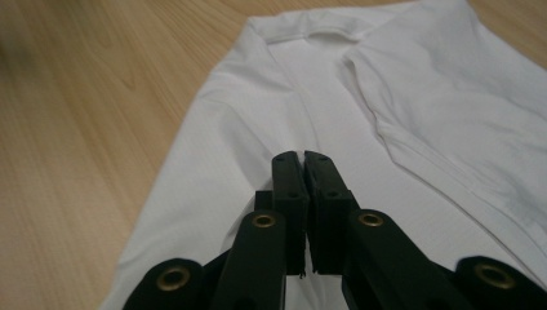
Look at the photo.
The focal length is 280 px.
Input: In the actual world, the spot at pixel <382, 129> is how far from the spot at pixel <45, 39>, in centimeters? Leave out the unit.
Output: 26.6
Input: What is the distance between the camera and the spot at pixel <45, 39>, in centimeters? Leave out the unit.
Output: 21.7
Input: Is distance camera to the spot at pixel <230, 39> smaller than 30 centimeters?
Output: Yes
Input: Which is the closer of the two, the spot at pixel <387, 175> or the spot at pixel <147, 235>?
Output: spot at pixel <147, 235>
